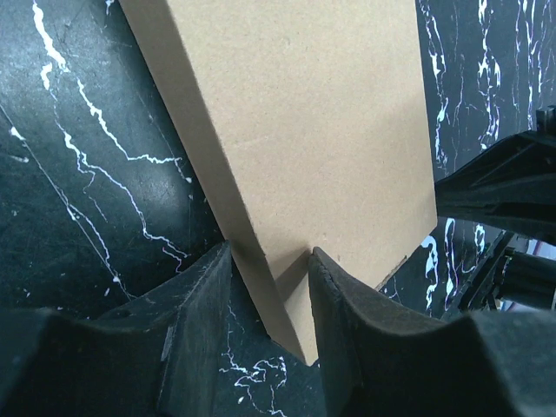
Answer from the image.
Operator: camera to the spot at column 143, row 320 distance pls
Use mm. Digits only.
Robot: 70
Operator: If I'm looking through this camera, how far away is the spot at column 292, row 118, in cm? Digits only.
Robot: 12.9
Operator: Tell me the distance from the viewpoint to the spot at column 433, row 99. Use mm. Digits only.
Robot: 258
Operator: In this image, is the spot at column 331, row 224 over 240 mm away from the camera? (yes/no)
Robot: No.
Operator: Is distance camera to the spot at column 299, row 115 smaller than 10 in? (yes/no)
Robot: Yes.
